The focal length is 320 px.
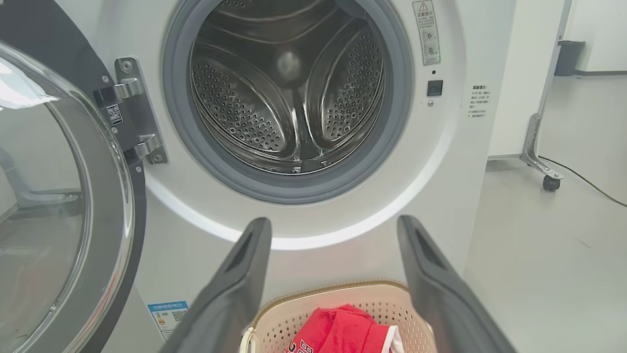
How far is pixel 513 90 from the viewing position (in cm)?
106.1

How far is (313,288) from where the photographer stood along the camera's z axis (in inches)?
21.66

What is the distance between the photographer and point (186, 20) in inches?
15.06

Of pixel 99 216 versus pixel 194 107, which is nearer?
pixel 99 216

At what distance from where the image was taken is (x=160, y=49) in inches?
15.41

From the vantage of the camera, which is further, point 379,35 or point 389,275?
point 389,275

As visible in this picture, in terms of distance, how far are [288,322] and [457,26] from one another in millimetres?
499

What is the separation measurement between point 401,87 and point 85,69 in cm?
34.9

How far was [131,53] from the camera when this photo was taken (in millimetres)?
383

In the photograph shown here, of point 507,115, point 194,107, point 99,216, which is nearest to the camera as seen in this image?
point 99,216

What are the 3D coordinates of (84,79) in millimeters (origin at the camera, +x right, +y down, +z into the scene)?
(-225, -95, 325)

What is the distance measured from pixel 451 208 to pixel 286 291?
0.305 metres

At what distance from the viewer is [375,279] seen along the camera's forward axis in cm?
56.0

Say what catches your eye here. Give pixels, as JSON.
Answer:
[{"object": "washing machine door", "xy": [4, 201]}]

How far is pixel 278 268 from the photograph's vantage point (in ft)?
1.709

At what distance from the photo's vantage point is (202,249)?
19.18 inches

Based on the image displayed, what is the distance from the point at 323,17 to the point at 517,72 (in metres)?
0.756

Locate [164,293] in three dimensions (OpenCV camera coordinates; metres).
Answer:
(-0.242, 0.190, 0.523)
